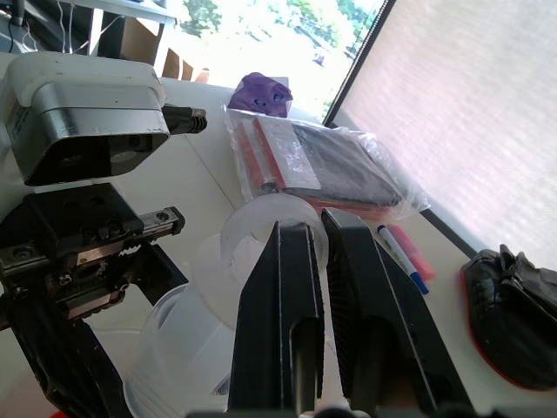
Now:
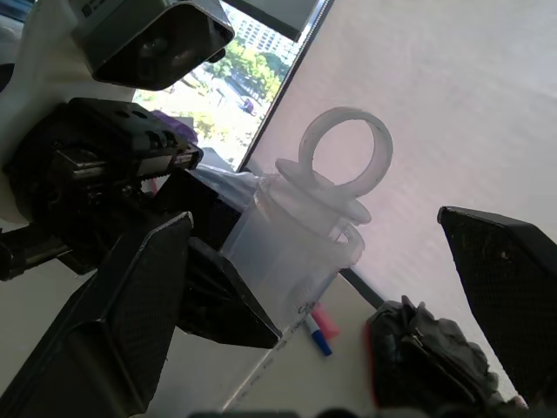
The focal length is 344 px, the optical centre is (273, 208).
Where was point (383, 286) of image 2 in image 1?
[474, 235]
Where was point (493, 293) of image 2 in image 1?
on the gripper
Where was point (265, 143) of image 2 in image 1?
[349, 97]
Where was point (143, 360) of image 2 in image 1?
on the gripper
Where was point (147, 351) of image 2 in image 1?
on the gripper
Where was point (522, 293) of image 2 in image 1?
on the gripper
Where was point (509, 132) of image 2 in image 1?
out of view
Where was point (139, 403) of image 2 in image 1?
on the gripper
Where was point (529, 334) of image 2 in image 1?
on the gripper
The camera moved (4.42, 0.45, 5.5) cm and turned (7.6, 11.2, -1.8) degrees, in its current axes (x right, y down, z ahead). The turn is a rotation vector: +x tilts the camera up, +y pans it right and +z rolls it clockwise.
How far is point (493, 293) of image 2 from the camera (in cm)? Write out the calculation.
In image 1: it moves with the camera, so can't triangulate
Depth by eye ≈ 7.7 cm
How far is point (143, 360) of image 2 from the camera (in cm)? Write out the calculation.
In image 1: it moves with the camera, so can't triangulate
Depth by eye ≈ 6.8 cm
